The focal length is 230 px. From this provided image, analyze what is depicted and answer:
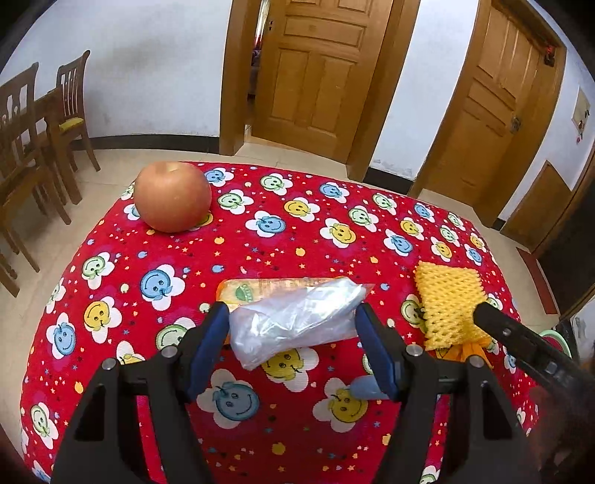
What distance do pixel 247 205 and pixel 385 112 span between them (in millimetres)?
1243

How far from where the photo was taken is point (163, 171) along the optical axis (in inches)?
6.68

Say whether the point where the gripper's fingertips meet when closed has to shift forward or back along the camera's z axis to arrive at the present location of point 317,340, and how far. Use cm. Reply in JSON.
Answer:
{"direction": "back", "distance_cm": 2.2}

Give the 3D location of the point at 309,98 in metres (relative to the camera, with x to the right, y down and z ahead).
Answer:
(0.101, -1.005, 1.317)

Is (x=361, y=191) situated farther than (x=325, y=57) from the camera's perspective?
No

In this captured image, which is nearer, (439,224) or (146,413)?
(146,413)

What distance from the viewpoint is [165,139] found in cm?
131.8

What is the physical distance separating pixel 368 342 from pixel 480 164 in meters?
2.103

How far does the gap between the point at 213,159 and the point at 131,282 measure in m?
1.408

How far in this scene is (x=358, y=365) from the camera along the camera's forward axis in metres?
0.143

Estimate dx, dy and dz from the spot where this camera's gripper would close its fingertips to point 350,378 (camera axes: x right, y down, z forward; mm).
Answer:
(38, 56, 5)

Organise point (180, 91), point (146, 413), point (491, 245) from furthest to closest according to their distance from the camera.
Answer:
point (491, 245)
point (180, 91)
point (146, 413)

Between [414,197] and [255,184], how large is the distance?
4.998 ft

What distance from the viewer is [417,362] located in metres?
0.065

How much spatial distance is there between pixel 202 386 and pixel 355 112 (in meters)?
1.579

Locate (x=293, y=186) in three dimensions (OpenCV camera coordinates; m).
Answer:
(-0.001, -0.074, 0.275)

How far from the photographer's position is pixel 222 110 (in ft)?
3.838

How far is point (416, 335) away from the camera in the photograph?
163 millimetres

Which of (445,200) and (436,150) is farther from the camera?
(445,200)

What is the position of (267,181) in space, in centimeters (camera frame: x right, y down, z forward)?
(-3.3, -7.9, 27.2)

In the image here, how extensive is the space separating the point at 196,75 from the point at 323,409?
1.535m

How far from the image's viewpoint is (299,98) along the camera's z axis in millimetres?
1337

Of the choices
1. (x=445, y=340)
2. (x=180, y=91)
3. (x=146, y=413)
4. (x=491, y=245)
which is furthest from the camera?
(x=491, y=245)

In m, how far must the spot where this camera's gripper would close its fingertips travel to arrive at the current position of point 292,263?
0.069

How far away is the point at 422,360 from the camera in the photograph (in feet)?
0.214

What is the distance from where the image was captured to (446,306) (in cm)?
15.3

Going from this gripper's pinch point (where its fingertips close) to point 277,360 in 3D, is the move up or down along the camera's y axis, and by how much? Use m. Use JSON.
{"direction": "down", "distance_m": 0.040}
